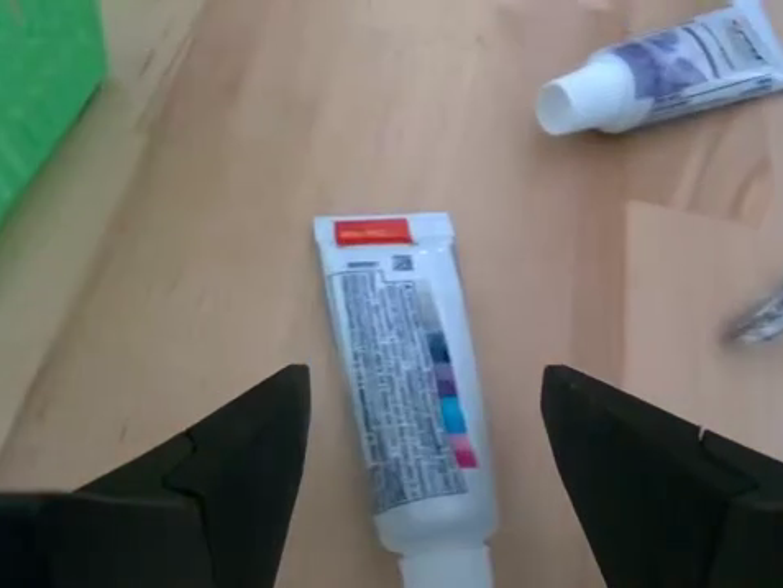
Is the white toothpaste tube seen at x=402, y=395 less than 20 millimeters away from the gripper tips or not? Yes
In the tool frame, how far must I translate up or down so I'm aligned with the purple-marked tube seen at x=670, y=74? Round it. Up: 6 centimeters
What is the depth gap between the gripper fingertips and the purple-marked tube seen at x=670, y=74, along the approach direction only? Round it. 7 centimeters
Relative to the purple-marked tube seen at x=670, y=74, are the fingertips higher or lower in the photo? Lower
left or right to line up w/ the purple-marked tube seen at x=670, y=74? Right
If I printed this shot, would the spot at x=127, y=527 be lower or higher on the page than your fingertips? Lower
